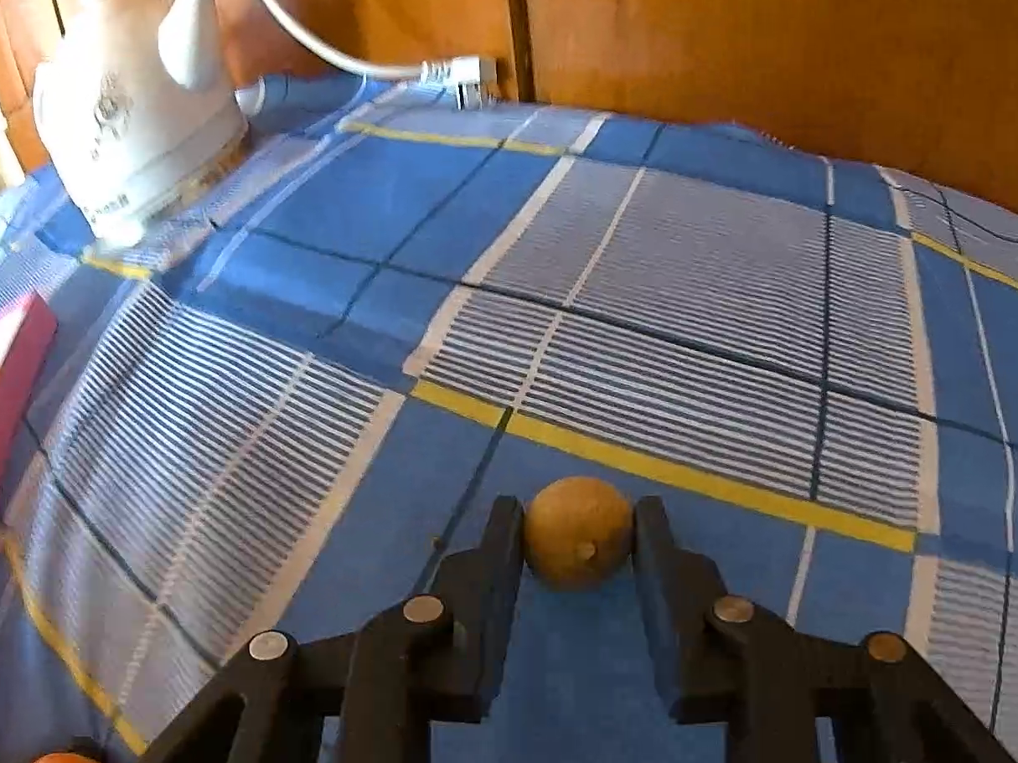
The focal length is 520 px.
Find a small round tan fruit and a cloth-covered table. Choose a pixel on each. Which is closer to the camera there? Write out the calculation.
Small round tan fruit: pixel (580, 531), depth: about 10.6 cm
Cloth-covered table: pixel (672, 309), depth: about 18.0 cm
Comparison: 10.6 < 18.0
Closer to the camera: small round tan fruit
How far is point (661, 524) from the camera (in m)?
0.105
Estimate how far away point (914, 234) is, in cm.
20.7
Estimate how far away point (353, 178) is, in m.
0.242
